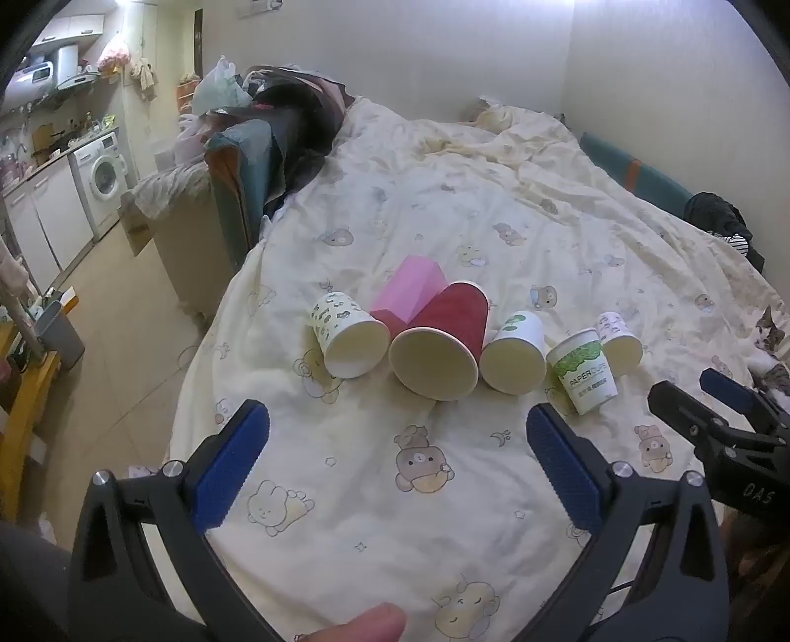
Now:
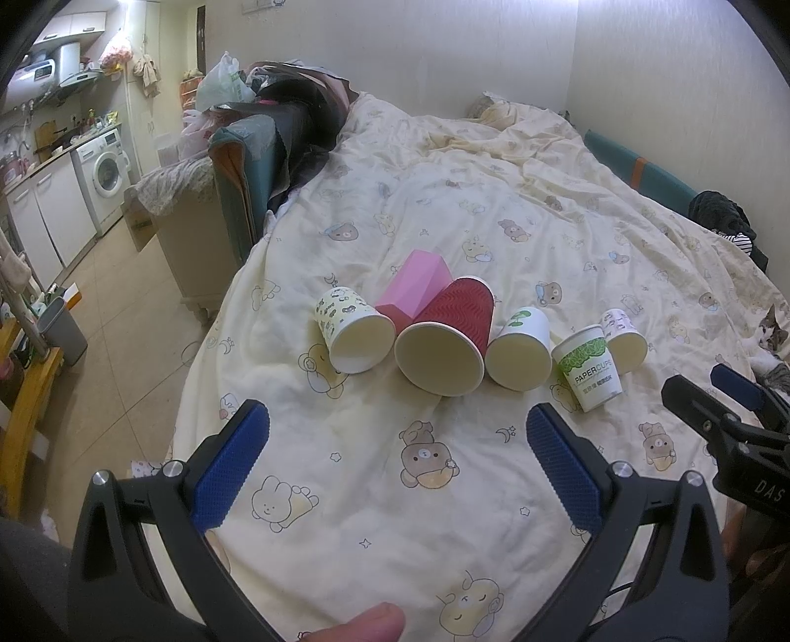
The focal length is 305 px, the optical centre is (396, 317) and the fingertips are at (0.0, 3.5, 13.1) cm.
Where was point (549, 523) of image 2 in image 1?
[544, 526]
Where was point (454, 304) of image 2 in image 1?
[449, 309]
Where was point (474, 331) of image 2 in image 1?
[468, 335]
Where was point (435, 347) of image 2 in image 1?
[429, 352]
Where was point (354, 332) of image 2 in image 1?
[348, 337]
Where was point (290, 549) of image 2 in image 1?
[285, 553]
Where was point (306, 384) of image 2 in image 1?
[301, 389]
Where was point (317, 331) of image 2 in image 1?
[312, 336]
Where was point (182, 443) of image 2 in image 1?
[179, 447]
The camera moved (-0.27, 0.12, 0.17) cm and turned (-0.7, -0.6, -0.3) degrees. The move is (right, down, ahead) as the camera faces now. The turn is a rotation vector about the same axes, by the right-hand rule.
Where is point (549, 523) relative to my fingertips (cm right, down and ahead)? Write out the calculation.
Same point in image 1: (544, 526)
Lens distortion: too large to triangulate
Estimated depth ≈ 19.6 cm
Right of the camera ≈ 13.4 cm
Down from the camera ≈ 18.0 cm
From the fingertips = (right, down, depth) - fingertips = (13.4, 18.0, 19.6) - (0.0, 3.5, 13.1) = (13.4, 14.5, 6.5) cm
Would closing now pinch that exact spot? no
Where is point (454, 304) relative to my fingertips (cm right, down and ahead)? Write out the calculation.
Same point in image 1: (449, 309)
Lens distortion: small
With the camera's turn undone = (449, 309) rotated by (0.7, 0.6, 0.3) degrees = (452, 306)
Parallax in x = 452 - 454 = -2 px, too small to triangulate
Estimated depth ≈ 29.4 cm
Right of the camera = (x - centre x) * depth / focal length = (454 - 396) * 29.4 / 305 = 5.6 cm
Down from the camera = (y - centre y) * depth / focal length = (304 - 317) * 29.4 / 305 = -1.3 cm
From the fingertips = (right, down, depth) - fingertips = (5.6, -1.3, 29.4) - (0.0, 3.5, 13.1) = (5.6, -4.8, 16.3) cm
Would closing now pinch that exact spot? no
